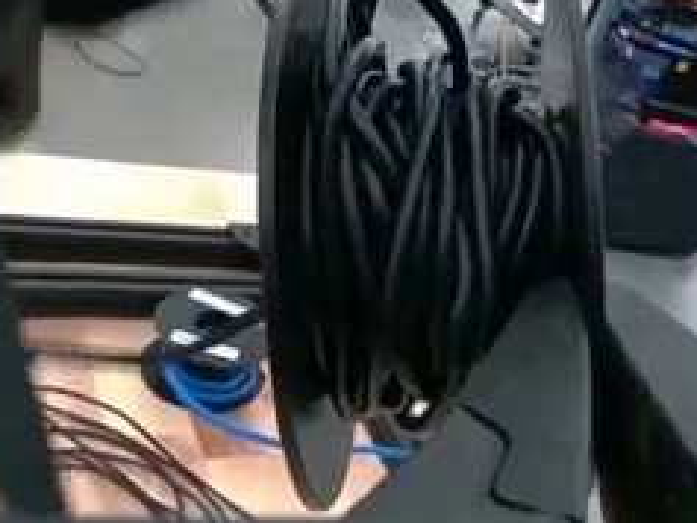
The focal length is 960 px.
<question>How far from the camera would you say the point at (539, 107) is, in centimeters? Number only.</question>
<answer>11.1</answer>
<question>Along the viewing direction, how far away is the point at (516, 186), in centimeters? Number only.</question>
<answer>10.6</answer>
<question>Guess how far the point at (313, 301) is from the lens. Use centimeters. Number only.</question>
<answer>10.7</answer>
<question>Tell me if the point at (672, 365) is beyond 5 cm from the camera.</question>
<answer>Yes.</answer>
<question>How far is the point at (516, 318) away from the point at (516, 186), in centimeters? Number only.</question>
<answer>2.2</answer>
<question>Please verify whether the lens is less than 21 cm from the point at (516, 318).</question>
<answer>Yes.</answer>
